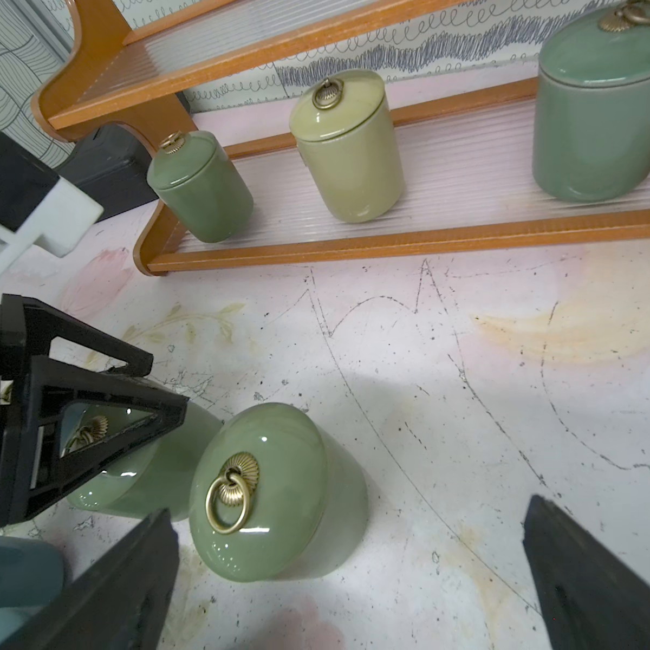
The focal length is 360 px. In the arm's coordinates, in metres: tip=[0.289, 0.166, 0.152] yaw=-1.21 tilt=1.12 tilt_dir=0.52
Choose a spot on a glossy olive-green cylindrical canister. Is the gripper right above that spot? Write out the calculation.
Glossy olive-green cylindrical canister: pixel (279, 493)
Going straight down, the gripper lands at: (426, 568)
Error right in the image ≈ -0.049 m
Error up in the image ≈ 0.022 m
Image right, in the arm's axes = (cos(yaw), sin(yaw)) = (cos(-1.21), sin(-1.21)) = (0.353, -0.936)
Image up, in the arm's axes = (-sin(yaw), cos(yaw)) = (0.936, 0.353)
Move = error right × image right + error up × image up = -0.049 × (0.353, -0.936) + 0.022 × (0.936, 0.353) = (0.003, 0.054) m
Goal = tip + move = (0.289, 0.166) + (0.003, 0.054) = (0.292, 0.220) m
Distance to move = √(0.003² + 0.054²) = 0.054 m
Lined up (within 0.02 m)? 0.054 ≥ 0.02, so no
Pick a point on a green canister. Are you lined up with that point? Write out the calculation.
Green canister: pixel (618, 59)
Going straight down, the gripper lands at: (426, 568)
Error right in the image ≈ 0.146 m
Error up in the image ≈ 0.208 m
Image right, in the arm's axes = (cos(yaw), sin(yaw)) = (cos(-1.21), sin(-1.21)) = (0.353, -0.936)
Image up, in the arm's axes = (-sin(yaw), cos(yaw)) = (0.936, 0.353)
Move = error right × image right + error up × image up = 0.146 × (0.353, -0.936) + 0.208 × (0.936, 0.353) = (0.246, -0.063) m
Goal = tip + move = (0.289, 0.166) + (0.246, -0.063) = (0.535, 0.103) m
Distance to move = √(0.246² + (-0.063)²) = 0.254 m
Lined up (within 0.02 m)? 0.254 ≥ 0.02, so no
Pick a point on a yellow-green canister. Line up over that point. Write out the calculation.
Yellow-green canister: pixel (340, 123)
Going straight down, the gripper lands at: (426, 568)
Error right in the image ≈ -0.015 m
Error up in the image ≈ 0.244 m
Image right, in the arm's axes = (cos(yaw), sin(yaw)) = (cos(-1.21), sin(-1.21)) = (0.353, -0.936)
Image up, in the arm's axes = (-sin(yaw), cos(yaw)) = (0.936, 0.353)
Move = error right × image right + error up × image up = -0.015 × (0.353, -0.936) + 0.244 × (0.936, 0.353) = (0.223, 0.100) m
Goal = tip + move = (0.289, 0.166) + (0.223, 0.100) = (0.512, 0.266) m
Distance to move = √(0.223² + 0.100²) = 0.244 m
Lined up already (within 0.02 m)? 0.244 ≥ 0.02, so no
